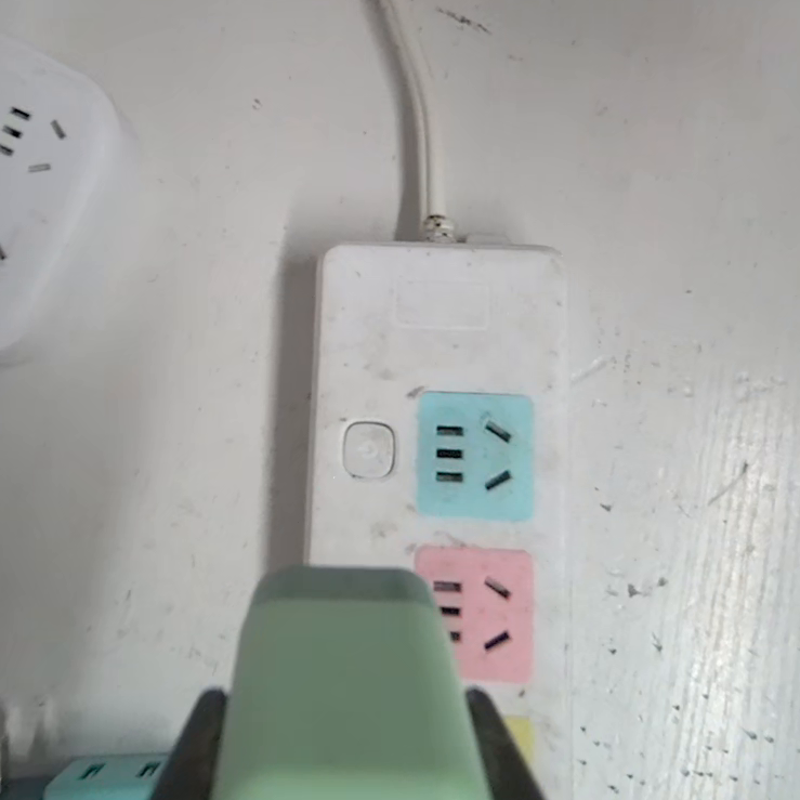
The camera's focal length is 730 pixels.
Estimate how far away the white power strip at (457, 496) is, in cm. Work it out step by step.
Actual size ≈ 7.5 cm
Edges: (307, 492), (562, 499)
Size in the image = √((562 − 307)² + (499 − 492)²) = 255 px
Distance = focal length × actual size / size in the image = 730 × 7.5 / 255 = 21.5 cm
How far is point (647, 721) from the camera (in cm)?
23.0
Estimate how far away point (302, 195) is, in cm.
26.5
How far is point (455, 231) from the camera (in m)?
0.259
